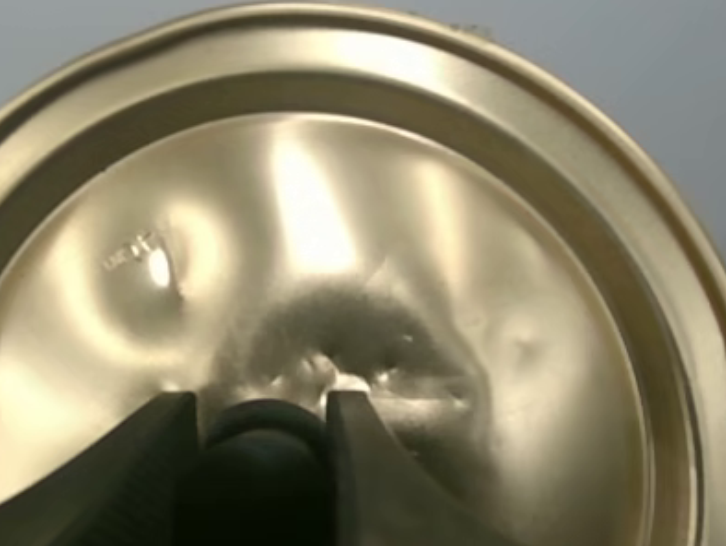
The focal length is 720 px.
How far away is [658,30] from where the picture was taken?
0.371m

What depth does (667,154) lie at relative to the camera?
0.403 m

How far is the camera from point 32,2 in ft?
0.911

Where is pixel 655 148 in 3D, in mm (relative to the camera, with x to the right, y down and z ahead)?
(161, -69, 399)

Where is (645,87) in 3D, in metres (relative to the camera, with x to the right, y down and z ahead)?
(0.150, -0.099, 0.382)

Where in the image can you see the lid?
(474,279)

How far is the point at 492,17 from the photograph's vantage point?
0.340m

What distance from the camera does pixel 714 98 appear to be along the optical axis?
39.9 cm

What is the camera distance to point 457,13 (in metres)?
0.334

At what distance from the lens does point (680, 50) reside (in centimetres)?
38.1

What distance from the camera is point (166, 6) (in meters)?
0.294
